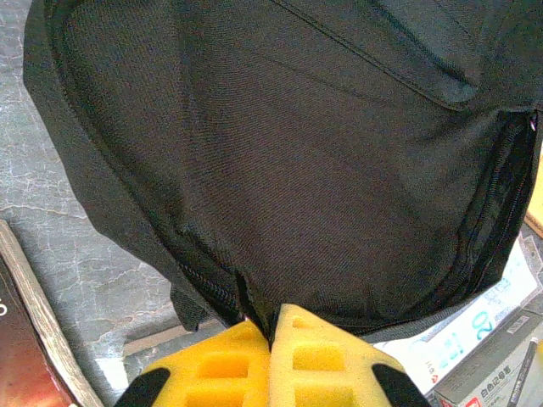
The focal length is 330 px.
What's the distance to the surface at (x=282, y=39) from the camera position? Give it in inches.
Somewhere near 8.6 in.
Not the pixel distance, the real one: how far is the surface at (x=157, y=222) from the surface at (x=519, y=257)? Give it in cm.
Roughly 42.9 cm.
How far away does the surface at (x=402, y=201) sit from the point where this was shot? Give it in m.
Close to 0.231 m.
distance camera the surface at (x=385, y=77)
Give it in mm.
The surface at (x=385, y=77) sits about 235 mm away.
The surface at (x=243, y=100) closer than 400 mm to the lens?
yes
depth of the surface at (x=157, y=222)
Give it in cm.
About 14.5 cm from the camera.
